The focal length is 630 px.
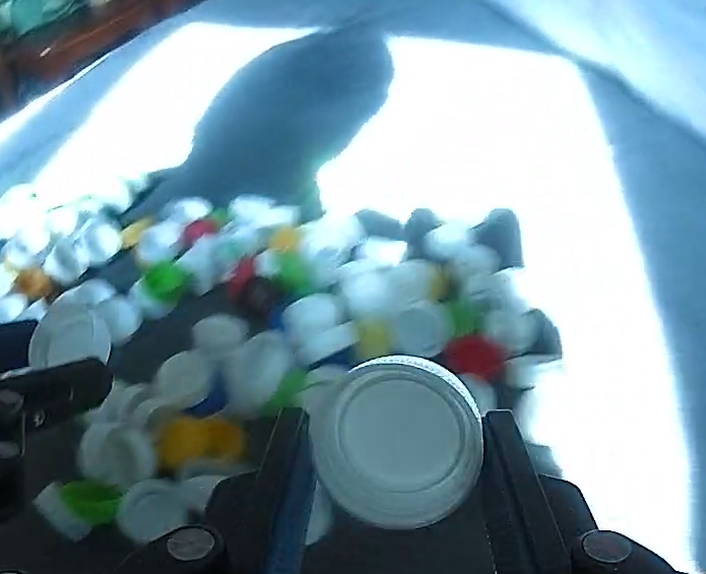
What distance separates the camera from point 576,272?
1.369 ft

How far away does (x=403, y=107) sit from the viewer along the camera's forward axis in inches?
24.34

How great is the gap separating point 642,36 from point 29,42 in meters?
1.316

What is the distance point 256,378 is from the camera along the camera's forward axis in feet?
1.052

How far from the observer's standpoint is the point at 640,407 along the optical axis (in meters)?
0.326

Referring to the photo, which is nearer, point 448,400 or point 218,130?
point 448,400

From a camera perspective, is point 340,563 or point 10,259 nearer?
point 340,563

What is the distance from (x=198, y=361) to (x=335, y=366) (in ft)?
0.246

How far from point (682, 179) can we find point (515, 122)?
17.3 centimetres

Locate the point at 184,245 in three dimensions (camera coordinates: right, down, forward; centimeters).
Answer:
(-11.8, -2.8, 42.5)

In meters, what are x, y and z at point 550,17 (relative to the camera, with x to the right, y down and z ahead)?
(0.258, -0.355, 0.742)

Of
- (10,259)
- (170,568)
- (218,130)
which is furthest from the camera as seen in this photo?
(218,130)

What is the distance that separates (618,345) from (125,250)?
35.3cm

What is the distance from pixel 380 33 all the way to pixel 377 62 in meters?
0.111

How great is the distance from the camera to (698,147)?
54.3 centimetres

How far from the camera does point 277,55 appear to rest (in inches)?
29.25

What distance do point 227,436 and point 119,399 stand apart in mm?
61

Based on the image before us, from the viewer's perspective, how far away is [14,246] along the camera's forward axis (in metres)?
0.406

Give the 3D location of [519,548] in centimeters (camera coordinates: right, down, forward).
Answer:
(2.3, 3.7, 8.0)

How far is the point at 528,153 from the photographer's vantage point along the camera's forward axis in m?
0.540

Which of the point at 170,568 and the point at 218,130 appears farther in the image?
the point at 218,130

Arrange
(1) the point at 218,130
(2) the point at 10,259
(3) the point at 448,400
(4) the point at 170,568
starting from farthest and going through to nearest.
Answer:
(1) the point at 218,130
(2) the point at 10,259
(3) the point at 448,400
(4) the point at 170,568

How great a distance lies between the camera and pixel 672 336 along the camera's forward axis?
366 millimetres
